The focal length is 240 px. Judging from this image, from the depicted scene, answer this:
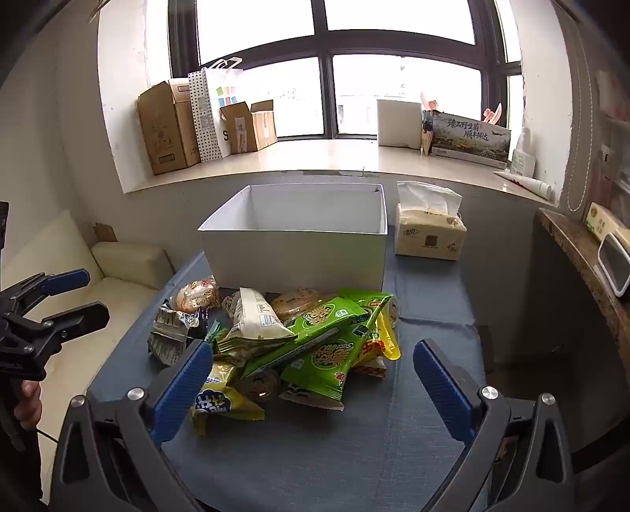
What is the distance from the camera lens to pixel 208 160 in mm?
843

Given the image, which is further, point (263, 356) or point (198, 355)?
point (263, 356)

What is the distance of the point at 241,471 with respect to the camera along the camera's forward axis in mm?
185

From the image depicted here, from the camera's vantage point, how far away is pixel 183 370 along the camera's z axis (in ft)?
0.26

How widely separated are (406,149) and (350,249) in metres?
0.64

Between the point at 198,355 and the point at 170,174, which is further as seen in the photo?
the point at 170,174

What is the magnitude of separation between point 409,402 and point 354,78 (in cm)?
112.1

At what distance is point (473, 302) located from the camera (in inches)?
24.44

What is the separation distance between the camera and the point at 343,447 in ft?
0.67

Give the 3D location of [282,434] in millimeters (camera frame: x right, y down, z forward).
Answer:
(-31, 177, 222)

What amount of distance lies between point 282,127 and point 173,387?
1.19 m

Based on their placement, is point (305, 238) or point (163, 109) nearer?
point (305, 238)

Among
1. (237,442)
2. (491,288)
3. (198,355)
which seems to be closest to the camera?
(198,355)

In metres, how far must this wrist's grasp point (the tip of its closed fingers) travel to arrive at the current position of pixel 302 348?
0.11

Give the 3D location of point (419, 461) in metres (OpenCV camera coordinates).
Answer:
(0.114, 0.199, 0.177)

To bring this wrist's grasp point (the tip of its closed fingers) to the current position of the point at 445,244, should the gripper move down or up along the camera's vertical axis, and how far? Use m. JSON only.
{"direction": "up", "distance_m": 0.090}

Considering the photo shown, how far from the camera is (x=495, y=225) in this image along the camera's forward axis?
1.530ft

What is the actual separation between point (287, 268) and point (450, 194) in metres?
0.33

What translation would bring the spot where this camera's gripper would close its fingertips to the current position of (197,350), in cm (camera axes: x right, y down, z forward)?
(-5.0, -0.3, -3.7)

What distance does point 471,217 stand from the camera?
0.48 m

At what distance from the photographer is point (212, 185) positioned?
0.62 m

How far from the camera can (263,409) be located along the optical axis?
0.24m

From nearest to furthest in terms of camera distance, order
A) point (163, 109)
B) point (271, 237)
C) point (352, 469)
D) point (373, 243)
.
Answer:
point (352, 469), point (373, 243), point (271, 237), point (163, 109)

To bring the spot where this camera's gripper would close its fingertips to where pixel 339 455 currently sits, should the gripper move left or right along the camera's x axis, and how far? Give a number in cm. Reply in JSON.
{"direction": "right", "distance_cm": 2.9}

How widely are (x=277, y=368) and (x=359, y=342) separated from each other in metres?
0.10

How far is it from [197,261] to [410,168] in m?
0.55

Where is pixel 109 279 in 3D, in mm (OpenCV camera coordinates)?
(-1064, 36, 954)
